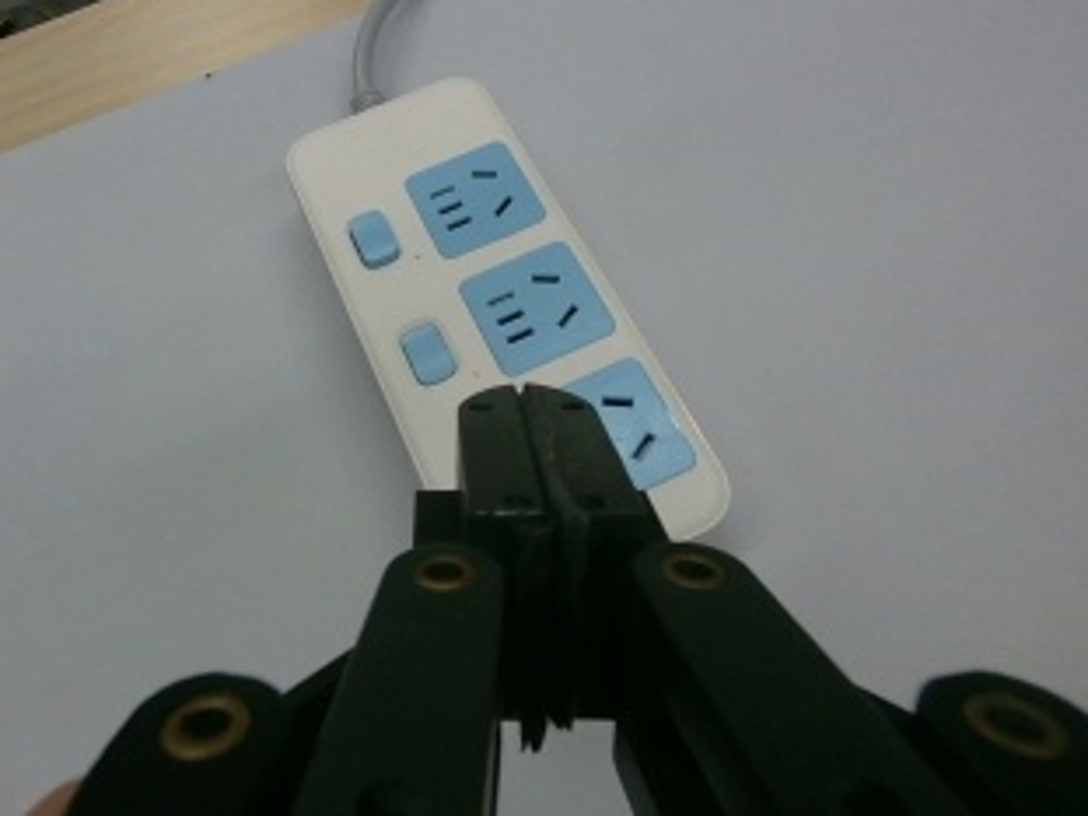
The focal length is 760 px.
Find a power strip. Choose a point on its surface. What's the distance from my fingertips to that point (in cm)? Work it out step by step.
Where the fingertips would meet: at (523, 446), depth ≈ 11.4 cm
Power strip: at (477, 292), depth ≈ 21.6 cm
Ahead = object depth - fingertip depth = 21.6 - 11.4 = 10.2 cm
Right of the fingertips ≈ -0.4 cm
Down from the fingertips ≈ -3.7 cm
Distance = √(ahead² + right² + down²) = √(10.2² + (-0.4)² + (-3.7)²) = 10.9 cm
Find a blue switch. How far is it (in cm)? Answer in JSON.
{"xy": [425, 348], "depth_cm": 21.1}
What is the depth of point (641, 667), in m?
0.071
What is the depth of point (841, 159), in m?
0.262
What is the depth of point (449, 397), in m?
0.205
